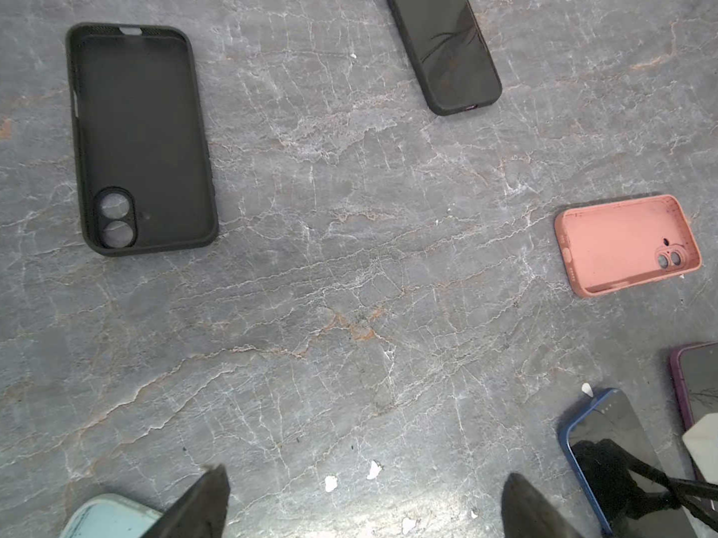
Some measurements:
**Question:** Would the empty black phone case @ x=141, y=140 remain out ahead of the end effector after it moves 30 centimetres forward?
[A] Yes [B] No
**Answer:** B

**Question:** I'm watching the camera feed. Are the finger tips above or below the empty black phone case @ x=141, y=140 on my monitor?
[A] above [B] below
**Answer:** B

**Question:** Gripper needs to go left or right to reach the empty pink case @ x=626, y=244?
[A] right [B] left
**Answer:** A

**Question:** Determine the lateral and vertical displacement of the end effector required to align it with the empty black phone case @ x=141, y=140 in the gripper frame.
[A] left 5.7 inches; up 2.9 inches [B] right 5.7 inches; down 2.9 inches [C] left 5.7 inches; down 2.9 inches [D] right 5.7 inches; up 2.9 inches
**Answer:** A

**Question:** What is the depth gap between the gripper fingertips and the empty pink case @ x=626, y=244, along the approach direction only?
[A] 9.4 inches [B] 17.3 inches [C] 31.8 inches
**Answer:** A

